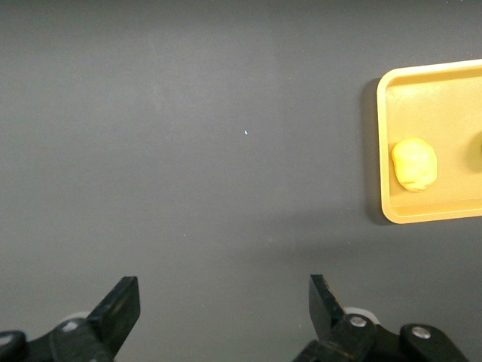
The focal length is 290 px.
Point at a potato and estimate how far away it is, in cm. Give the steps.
Location: (414, 165)
Edges: (410, 138), (420, 191)
Size in pixels = sqrt((420 - 410)**2 + (191 - 138)**2) = 54 px
Real size ~ 9.2 cm
Depth = focal length * real size / size in pixels = 290 * 9.2 / 54 = 49.4 cm
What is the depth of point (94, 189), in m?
0.529
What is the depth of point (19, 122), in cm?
51.3
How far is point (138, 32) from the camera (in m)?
0.491
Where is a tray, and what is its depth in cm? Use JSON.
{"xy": [422, 212], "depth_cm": 51.6}
